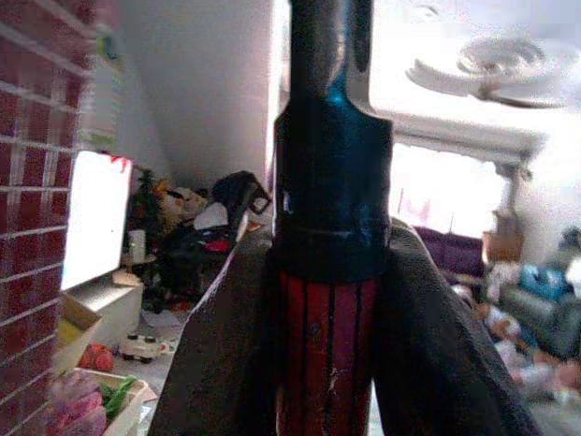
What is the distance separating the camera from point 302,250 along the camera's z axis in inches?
2.68

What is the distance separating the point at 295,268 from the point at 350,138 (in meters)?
0.025

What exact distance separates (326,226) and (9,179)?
0.416 m

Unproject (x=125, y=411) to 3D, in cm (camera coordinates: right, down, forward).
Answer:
(-39.3, 46.1, 90.9)

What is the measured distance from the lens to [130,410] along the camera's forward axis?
36.91 inches

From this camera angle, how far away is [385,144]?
0.212ft

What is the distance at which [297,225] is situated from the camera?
0.222 feet

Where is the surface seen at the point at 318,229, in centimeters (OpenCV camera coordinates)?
(0.5, 0.2, 6.6)

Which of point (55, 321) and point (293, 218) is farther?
point (55, 321)

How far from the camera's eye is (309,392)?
7.5 centimetres

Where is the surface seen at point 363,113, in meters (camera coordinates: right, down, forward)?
(0.012, -0.017, 0.062)

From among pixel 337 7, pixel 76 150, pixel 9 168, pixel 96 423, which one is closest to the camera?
pixel 337 7

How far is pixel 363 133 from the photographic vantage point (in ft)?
0.204

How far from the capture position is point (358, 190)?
64 millimetres

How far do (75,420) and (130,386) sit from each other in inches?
7.97

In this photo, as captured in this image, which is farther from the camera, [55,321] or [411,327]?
[55,321]

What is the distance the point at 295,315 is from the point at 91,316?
43.35 inches

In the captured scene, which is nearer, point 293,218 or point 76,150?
point 293,218

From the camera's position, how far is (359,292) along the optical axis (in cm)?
6.8

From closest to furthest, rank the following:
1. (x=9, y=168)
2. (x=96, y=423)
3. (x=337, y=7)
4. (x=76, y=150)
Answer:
(x=337, y=7)
(x=9, y=168)
(x=76, y=150)
(x=96, y=423)

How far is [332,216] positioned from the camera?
6.5 centimetres

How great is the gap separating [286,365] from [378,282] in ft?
0.079

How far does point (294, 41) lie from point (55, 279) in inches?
20.79
